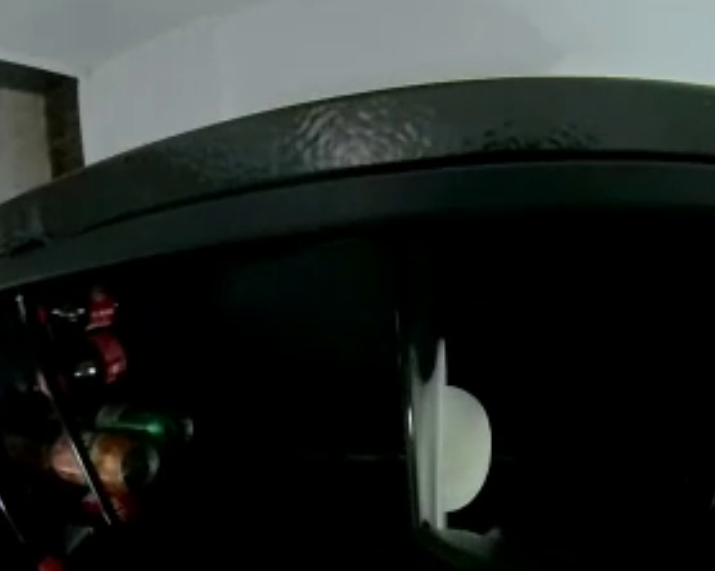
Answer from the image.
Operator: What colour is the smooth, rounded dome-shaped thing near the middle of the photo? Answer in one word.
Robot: white
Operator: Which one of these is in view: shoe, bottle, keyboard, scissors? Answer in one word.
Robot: bottle
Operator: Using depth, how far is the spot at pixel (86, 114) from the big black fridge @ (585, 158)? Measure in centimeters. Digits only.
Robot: 73.3
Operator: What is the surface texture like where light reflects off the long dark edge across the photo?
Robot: bumpy and slightly glossy
